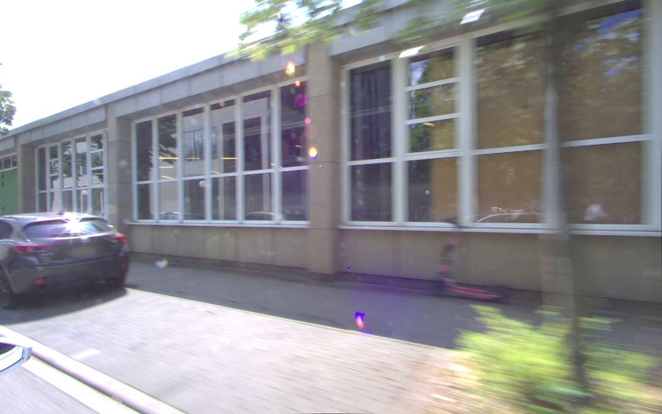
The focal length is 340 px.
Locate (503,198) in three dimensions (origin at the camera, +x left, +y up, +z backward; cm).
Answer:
(-281, 22, -552)

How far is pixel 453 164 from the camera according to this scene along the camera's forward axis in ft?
19.2

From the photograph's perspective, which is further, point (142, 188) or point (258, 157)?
point (258, 157)

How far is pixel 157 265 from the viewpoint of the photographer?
8.91m

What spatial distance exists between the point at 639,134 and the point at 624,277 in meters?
1.87

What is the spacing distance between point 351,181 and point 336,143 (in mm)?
819

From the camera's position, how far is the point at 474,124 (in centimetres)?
555

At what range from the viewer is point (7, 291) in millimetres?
5258

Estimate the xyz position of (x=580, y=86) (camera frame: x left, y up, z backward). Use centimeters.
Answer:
(-154, 75, -209)

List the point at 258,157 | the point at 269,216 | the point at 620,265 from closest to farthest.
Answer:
the point at 620,265 < the point at 269,216 < the point at 258,157

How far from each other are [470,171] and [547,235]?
1.45 metres

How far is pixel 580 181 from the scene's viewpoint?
2.11 meters

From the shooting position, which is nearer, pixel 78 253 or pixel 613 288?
pixel 613 288

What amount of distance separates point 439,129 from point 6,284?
737cm

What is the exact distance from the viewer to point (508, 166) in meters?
5.39

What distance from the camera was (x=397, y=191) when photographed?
20.5ft

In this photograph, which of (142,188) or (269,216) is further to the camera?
(142,188)

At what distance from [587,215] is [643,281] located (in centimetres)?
348

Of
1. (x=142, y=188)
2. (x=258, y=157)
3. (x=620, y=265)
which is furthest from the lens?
(x=258, y=157)

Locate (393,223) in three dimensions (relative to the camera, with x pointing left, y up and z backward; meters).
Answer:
(-1.16, -0.18, -6.34)

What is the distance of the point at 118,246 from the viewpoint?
6151 millimetres

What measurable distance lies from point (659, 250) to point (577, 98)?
3.62 m

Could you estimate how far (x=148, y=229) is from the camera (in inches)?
402
